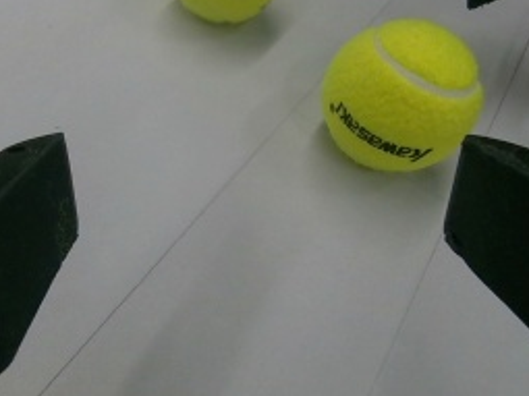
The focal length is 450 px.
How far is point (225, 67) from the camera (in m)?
0.25
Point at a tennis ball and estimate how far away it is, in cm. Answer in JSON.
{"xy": [401, 77], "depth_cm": 17.4}
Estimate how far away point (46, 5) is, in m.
0.25
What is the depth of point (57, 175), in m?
0.09
